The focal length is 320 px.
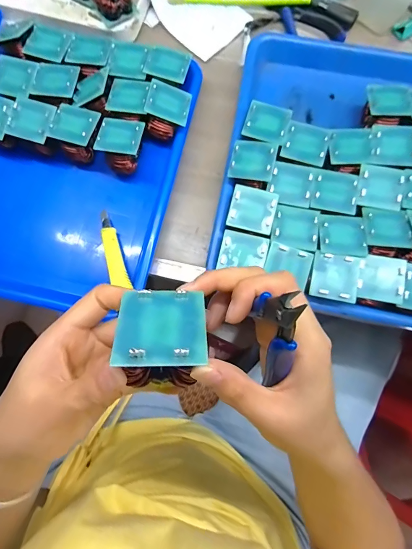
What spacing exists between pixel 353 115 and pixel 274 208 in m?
0.189

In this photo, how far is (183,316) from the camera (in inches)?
6.61

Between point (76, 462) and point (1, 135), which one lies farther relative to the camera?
point (76, 462)

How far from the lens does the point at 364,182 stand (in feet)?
1.111

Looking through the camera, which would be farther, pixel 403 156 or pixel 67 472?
pixel 67 472

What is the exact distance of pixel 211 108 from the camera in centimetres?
42.1

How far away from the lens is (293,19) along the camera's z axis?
43.6 centimetres

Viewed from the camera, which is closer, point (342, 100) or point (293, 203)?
point (293, 203)

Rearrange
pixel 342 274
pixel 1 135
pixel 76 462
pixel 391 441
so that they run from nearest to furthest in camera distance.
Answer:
pixel 342 274 → pixel 1 135 → pixel 76 462 → pixel 391 441

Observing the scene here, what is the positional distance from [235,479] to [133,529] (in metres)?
0.172

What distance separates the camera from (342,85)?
414mm

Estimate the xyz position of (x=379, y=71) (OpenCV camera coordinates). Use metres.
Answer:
(0.221, -0.258, 0.409)

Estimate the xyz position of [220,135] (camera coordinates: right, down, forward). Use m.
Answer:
(0.019, -0.180, 0.416)

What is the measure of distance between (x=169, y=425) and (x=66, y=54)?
1.576ft

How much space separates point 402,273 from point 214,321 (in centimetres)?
22.3

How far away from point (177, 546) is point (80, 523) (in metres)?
0.072

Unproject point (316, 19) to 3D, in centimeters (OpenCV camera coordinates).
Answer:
(14.8, -34.1, 43.1)

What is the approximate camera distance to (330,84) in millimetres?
417

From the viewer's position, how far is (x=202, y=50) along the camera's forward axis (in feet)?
1.416

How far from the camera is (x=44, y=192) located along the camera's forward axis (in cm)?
39.6

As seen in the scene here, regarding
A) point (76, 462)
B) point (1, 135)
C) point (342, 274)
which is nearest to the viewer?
point (342, 274)

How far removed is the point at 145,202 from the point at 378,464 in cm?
137.1

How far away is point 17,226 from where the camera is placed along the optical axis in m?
0.389
